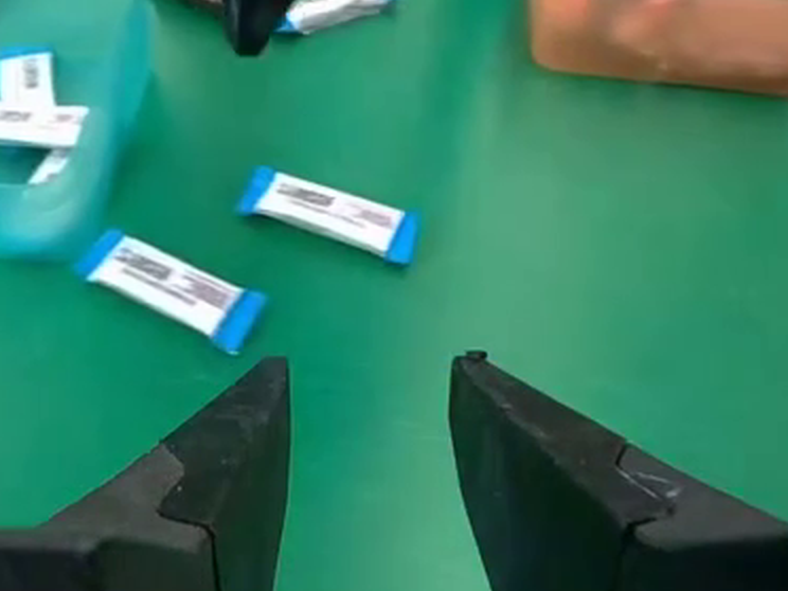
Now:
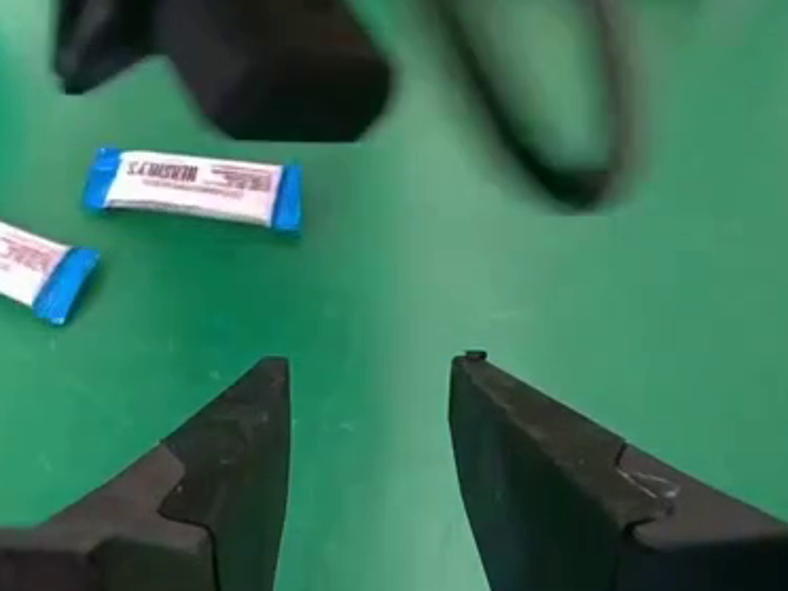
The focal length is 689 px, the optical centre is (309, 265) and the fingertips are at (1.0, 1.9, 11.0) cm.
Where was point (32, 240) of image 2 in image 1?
[211, 280]
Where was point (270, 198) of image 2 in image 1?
[389, 233]
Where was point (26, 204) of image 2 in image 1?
[200, 244]
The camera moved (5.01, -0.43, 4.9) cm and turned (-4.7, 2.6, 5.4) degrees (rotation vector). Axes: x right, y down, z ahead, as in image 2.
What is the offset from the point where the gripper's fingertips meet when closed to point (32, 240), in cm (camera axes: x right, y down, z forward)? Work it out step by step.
Match in image 1: (211, 280)
Lens distortion: small
Corrected for the turn = (211, 280) rotated by (4.7, -2.6, -5.4) degrees = (178, 234)
Disparity in x = 178 - 32 = 146 px
Pixels from centre = 178 - 309 = -131 px
Depth = (focal length · move right - pixels from centre · move ahead) / disparity = (689 · 5.01 - (-131) · 4.9) / 146 = (3451.89 - (-641.9)) / 146 = 4093.79 / 146 = 28.0 cm
Right of the camera = (x - centre x) · depth / focal length = (32 - 309) · 28.0 / 689 = -11.3 cm
Down from the camera = (y - centre y) · depth / focal length = (240 - 265) · 28.0 / 689 = -1.0 cm
Offset = (right, down, depth) - fingertips = (-11.3, -1.0, 28.0) - (1.0, 1.9, 11.0) = (-12.3, -2.9, 17.0) cm
Between the fingers? no
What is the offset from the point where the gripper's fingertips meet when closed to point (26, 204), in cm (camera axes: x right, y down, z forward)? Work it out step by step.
Match in image 1: (200, 244)
Lens distortion: small
Corrected for the turn = (200, 244) rotated by (4.7, -2.6, -5.4) degrees = (163, 199)
Disparity in x = 163 - 26 = 137 px
Pixels from centre = 163 - 309 = -146 px
Depth = (focal length · move right - pixels from centre · move ahead) / disparity = (689 · 5.01 - (-146) · 4.9) / 137 = (3451.89 - (-715.4)) / 137 = 4167.29 / 137 = 30.4 cm
Right of the camera = (x - centre x) · depth / focal length = (26 - 309) · 30.4 / 689 = -12.5 cm
Down from the camera = (y - centre y) · depth / focal length = (204 - 265) · 30.4 / 689 = -2.7 cm
Offset = (right, down, depth) - fingertips = (-12.5, -2.7, 30.4) - (1.0, 1.9, 11.0) = (-13.5, -4.6, 19.4) cm
Between the fingers? no
